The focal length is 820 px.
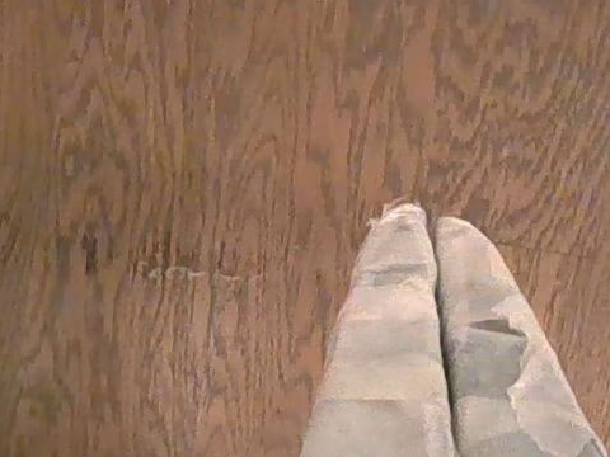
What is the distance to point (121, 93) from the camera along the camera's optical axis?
571 millimetres

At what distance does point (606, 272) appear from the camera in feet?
1.815

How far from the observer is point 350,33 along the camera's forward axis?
569mm

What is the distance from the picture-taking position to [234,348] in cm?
55.8

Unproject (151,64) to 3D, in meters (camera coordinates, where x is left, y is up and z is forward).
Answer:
(0.104, 0.111, 0.572)

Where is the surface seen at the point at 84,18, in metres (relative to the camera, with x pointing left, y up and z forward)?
(0.149, 0.142, 0.575)

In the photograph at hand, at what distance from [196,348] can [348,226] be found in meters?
0.133

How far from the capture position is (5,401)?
0.561 meters

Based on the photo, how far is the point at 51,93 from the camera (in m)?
0.573

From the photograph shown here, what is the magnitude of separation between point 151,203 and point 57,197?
0.064 metres

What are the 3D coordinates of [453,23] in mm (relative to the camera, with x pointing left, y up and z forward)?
(-102, 141, 568)

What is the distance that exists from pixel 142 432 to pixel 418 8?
1.137 feet

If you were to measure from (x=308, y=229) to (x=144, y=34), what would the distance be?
0.173 metres

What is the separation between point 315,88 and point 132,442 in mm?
273

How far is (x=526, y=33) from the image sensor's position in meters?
0.566

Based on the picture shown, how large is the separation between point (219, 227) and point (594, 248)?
258 mm

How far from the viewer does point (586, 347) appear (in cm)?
55.0

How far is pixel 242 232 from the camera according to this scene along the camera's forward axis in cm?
56.3
